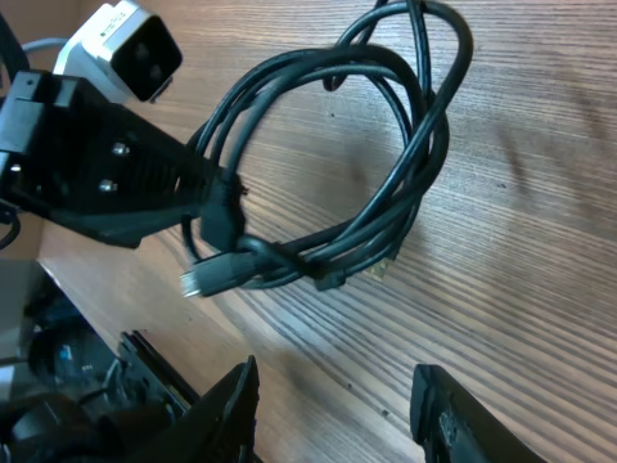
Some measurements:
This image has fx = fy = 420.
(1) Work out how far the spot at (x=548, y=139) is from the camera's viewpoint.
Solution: Approximately 0.223 m.
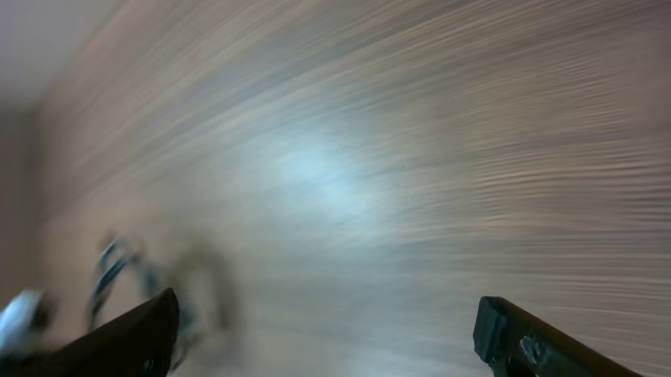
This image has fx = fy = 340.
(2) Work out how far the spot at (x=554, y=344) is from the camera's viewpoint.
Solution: Approximately 0.066 m.
